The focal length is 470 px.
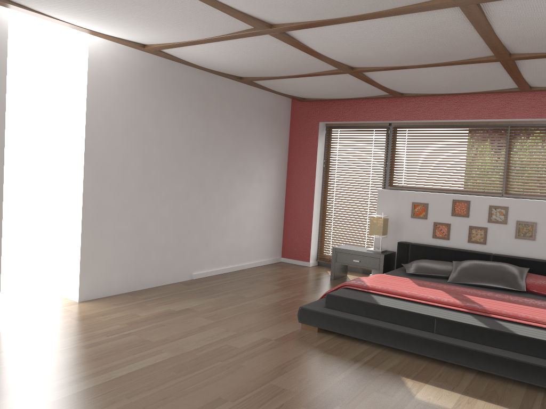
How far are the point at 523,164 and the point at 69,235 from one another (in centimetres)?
502

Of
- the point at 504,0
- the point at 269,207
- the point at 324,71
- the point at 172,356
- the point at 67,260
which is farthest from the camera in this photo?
the point at 269,207

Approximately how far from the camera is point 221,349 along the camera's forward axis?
3.45 metres

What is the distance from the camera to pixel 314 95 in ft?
19.3

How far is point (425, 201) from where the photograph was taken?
230 inches

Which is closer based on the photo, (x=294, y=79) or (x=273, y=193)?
(x=294, y=79)

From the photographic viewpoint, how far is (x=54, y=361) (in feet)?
10.0

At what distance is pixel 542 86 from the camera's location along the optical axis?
4901mm

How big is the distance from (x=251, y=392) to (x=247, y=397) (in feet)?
0.23

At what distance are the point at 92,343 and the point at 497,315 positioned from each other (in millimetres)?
3018

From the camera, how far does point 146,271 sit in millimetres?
5031

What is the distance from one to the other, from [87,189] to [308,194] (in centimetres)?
338

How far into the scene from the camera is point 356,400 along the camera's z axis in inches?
109

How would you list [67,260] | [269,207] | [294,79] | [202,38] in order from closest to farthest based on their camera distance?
[202,38] → [67,260] → [294,79] → [269,207]

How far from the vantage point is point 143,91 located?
4.79m

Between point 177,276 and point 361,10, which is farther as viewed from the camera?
point 177,276

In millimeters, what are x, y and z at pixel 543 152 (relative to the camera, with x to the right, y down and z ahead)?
(3063, -594, 5352)

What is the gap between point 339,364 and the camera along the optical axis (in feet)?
10.8

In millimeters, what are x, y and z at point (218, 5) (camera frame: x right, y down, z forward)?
(-354, -1291, 3066)

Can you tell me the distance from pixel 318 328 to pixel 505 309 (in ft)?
4.84

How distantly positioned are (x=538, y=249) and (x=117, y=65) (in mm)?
4789

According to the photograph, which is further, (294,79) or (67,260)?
(294,79)

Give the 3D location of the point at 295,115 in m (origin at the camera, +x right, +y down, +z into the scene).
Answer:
(0.33, -1.33, 7.02)
